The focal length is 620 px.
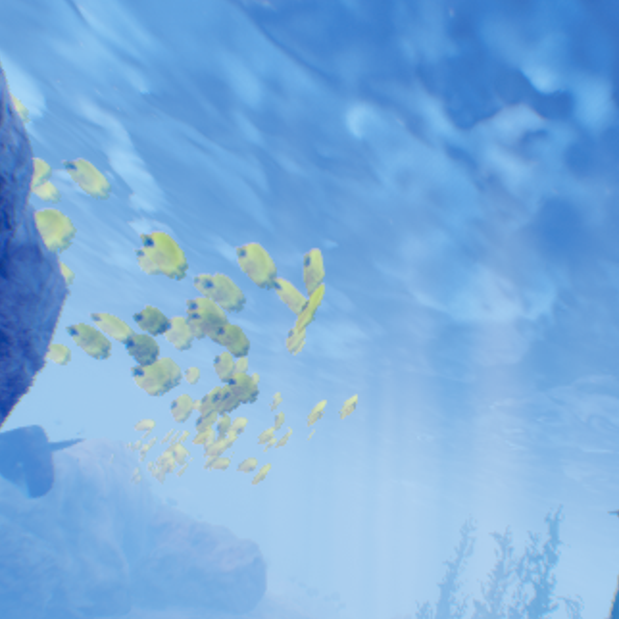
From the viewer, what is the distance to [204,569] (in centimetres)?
2295

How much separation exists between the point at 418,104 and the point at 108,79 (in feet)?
27.6

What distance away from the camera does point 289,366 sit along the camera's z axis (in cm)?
3370

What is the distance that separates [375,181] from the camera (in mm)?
15903

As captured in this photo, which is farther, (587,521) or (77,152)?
(587,521)

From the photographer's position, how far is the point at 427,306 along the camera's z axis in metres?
20.7

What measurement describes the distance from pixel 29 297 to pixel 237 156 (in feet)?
36.2

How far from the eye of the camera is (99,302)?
3762cm

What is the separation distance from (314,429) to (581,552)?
26.5m

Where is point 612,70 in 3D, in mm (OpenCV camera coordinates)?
(5088, -3907, 10438)

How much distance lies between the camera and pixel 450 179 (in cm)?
1459

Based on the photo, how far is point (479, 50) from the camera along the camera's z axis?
1131cm

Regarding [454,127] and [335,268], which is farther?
[335,268]

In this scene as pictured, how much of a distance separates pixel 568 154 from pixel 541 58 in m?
2.26

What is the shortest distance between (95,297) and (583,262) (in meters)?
28.8

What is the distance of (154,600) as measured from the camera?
21.6 m

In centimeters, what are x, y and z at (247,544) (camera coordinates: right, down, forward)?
(-246, 964, 2420)

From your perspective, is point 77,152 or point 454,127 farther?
point 77,152

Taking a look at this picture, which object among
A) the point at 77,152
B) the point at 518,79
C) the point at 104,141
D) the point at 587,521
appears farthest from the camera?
the point at 587,521

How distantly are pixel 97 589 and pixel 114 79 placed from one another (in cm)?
1519

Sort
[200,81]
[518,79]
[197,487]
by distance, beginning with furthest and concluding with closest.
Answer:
[197,487], [200,81], [518,79]

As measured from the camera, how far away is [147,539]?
2728 cm

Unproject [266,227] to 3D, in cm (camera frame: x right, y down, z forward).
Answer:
(-127, -247, 2055)
